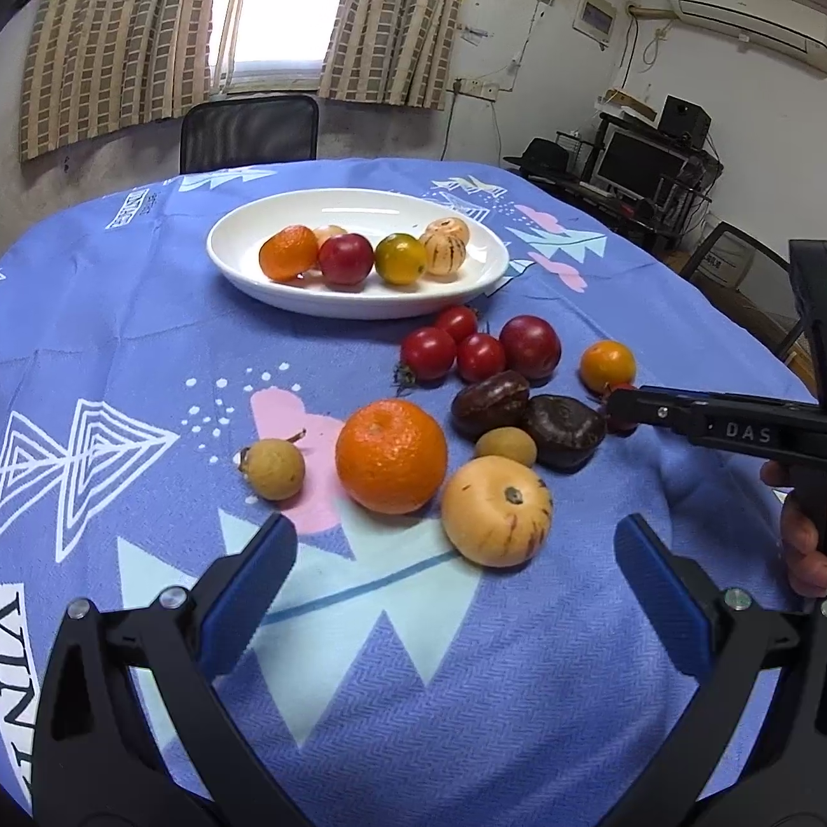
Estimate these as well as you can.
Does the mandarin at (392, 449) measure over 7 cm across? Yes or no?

no

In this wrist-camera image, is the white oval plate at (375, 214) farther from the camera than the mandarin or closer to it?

farther

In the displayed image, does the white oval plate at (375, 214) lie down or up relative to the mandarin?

up

